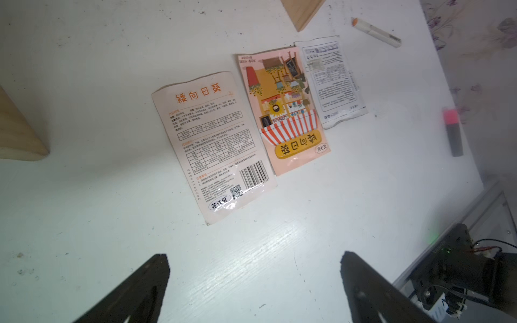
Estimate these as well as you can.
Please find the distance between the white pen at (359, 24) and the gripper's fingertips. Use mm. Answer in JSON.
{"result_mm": 445}

